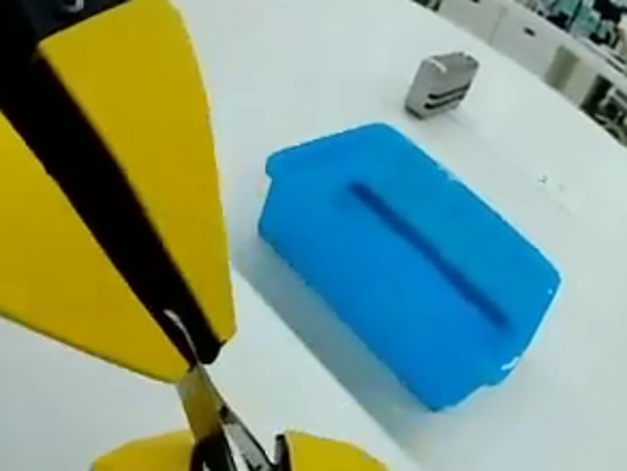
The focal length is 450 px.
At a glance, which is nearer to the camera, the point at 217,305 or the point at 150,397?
the point at 217,305

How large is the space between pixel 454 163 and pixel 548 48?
2.20 m

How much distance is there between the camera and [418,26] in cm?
81.6

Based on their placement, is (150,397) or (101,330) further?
(150,397)

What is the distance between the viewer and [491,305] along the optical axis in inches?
11.43

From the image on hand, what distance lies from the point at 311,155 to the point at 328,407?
0.464 ft

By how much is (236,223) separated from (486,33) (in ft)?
8.19

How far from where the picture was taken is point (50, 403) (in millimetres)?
158

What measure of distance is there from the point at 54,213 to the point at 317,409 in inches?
6.92

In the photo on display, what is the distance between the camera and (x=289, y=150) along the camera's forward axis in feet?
0.83

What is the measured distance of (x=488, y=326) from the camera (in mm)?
280

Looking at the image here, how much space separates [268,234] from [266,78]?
8.83 inches

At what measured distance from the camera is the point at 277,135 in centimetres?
35.9

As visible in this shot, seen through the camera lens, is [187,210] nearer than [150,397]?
Yes

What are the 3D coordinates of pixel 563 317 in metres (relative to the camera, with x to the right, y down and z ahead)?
(0.205, 0.067, 0.322)

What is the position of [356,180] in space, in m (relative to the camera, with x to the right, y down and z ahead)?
(0.032, -0.039, 0.328)

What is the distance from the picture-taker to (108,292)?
6.5 cm

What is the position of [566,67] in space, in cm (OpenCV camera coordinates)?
(165.9, -101.7, 242.4)

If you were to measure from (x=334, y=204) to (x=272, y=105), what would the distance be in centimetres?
13.5

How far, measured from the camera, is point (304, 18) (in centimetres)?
61.9

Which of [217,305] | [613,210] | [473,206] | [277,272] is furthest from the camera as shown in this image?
[613,210]

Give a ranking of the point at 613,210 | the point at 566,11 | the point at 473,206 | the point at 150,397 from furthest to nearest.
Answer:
the point at 566,11, the point at 613,210, the point at 473,206, the point at 150,397

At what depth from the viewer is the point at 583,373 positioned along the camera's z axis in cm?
28.5
